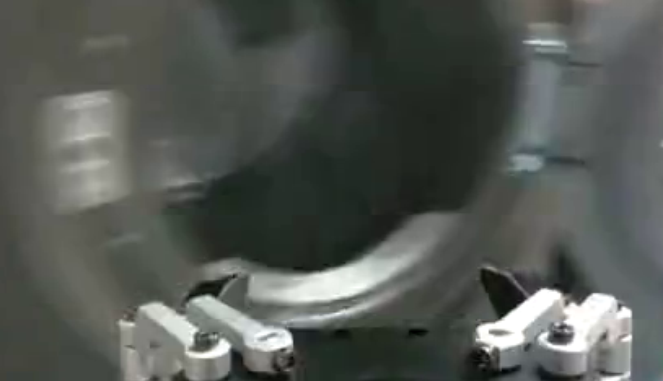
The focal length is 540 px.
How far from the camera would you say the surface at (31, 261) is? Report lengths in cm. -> 39.4 centimeters
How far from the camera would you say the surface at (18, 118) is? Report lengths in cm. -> 34.9 centimeters
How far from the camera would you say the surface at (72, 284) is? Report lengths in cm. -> 39.9 centimeters
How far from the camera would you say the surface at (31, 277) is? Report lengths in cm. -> 40.0 centimeters
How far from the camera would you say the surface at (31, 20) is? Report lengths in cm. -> 32.8 centimeters
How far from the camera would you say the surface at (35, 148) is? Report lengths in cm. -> 35.9 centimeters
